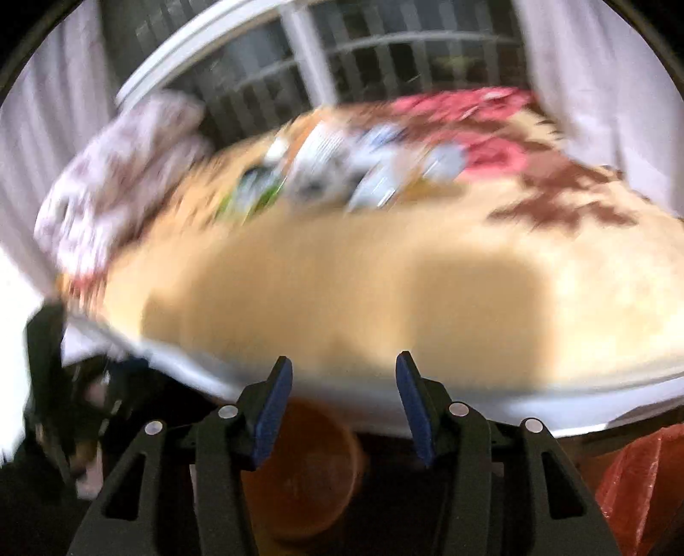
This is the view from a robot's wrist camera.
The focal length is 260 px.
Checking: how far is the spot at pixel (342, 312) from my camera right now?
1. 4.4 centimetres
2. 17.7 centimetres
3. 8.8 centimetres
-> 2. 17.7 centimetres
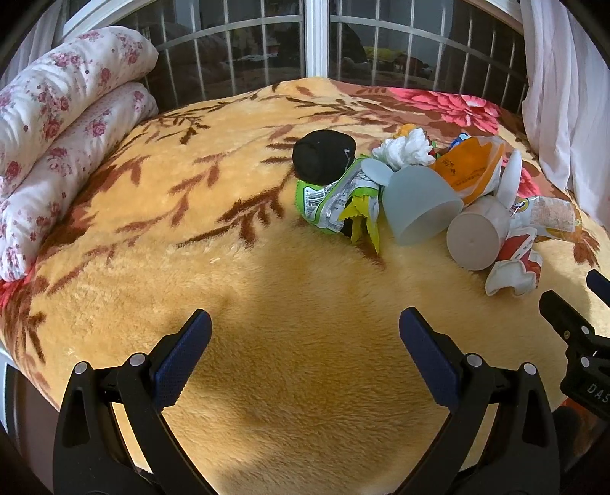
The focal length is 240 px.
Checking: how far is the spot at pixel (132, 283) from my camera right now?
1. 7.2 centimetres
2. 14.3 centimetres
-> 2. 14.3 centimetres
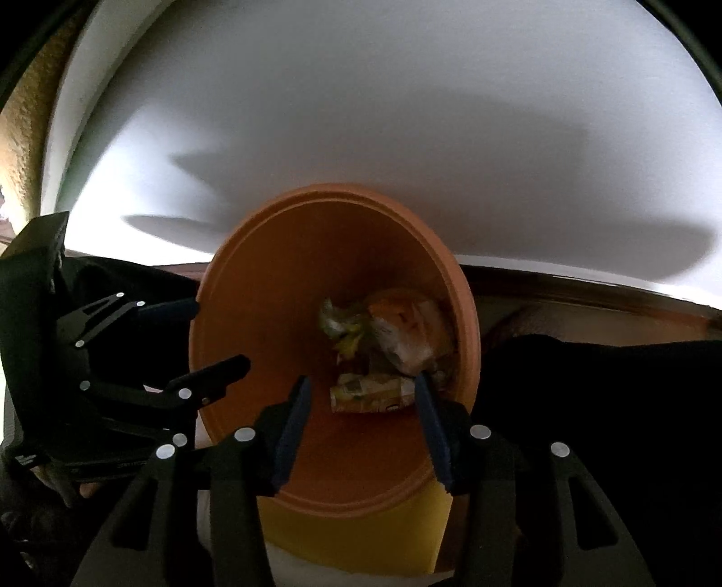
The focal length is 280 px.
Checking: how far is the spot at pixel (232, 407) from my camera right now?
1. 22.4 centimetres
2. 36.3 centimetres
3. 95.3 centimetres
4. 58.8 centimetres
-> 1. 22.4 centimetres
